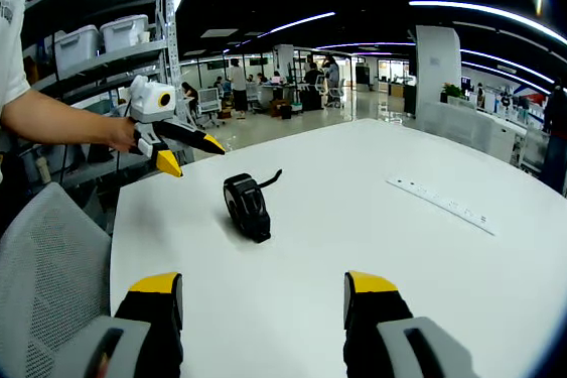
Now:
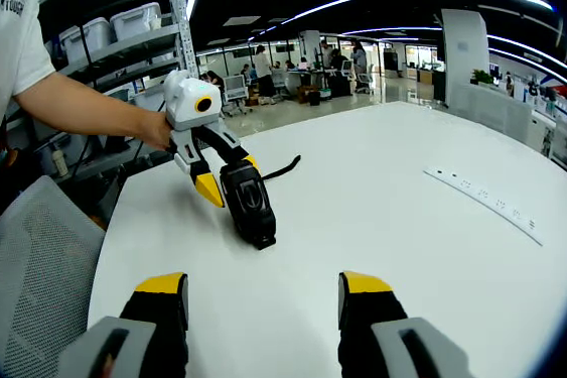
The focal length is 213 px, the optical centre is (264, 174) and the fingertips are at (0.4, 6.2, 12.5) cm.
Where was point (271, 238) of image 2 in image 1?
[267, 233]
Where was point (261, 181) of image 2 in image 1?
[259, 190]
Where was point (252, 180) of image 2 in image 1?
[253, 189]
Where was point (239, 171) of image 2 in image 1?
[242, 182]
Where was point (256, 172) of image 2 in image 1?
[255, 183]
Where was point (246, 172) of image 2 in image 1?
[248, 183]
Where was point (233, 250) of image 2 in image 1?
[235, 247]
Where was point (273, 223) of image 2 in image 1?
[268, 221]
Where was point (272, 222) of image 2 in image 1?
[267, 221]
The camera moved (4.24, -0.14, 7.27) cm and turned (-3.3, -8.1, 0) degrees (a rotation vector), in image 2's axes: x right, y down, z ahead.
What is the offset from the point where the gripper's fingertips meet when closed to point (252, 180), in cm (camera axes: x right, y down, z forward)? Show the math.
Same point in image 1: (253, 189)
Lens distortion: small
Without the rotation = (253, 189) rotated by (3.3, 8.1, 0) degrees = (283, 177)
Disparity in x = 283 − 252 = 31 px
Pixels from centre = 283 − 264 = 19 px
Depth = (focal length × move right − pixels from centre × move ahead) / disparity = (213 × 4.24 − 19 × 7.27) / 31 = (903.12 − 138.13) / 31 = 764.99 / 31 = 24.7 cm
Right of the camera ≈ -1.5 cm
Down from the camera ≈ 0.8 cm
Offset = (right, down, depth) − fingertips = (-1.5, 0.8, 24.7) − (0.4, 6.2, 12.5) = (-1.9, -5.4, 12.2) cm
If I closed now, would that point be between the fingertips? no
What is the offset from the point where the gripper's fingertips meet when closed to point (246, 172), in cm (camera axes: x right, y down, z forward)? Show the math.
Same point in image 1: (248, 183)
Lens distortion: small
Without the rotation = (248, 183) rotated by (3.3, 8.1, 0) degrees = (278, 171)
Disparity in x = 278 − 246 = 32 px
Pixels from centre = 278 − 264 = 14 px
Depth = (focal length × move right − pixels from centre × move ahead) / disparity = (213 × 4.24 − 14 × 7.27) / 32 = (903.12 − 101.78) / 32 = 801.34 / 32 = 25.0 cm
Right of the camera ≈ -2.2 cm
Down from the camera ≈ -0.1 cm
Offset = (right, down, depth) − fingertips = (-2.2, -0.1, 25.0) − (0.4, 6.2, 12.5) = (-2.6, -6.3, 12.5) cm
If I closed now, would that point be between the fingertips? no
